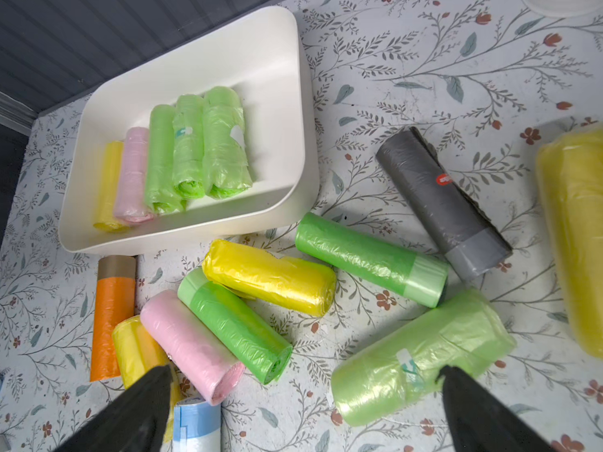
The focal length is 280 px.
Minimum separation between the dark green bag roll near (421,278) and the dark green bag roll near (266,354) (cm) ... 7.9 cm
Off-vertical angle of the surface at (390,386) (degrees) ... 88°
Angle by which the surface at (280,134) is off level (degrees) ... 1°
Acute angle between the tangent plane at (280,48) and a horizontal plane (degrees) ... 86°
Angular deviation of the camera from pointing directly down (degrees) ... 27°
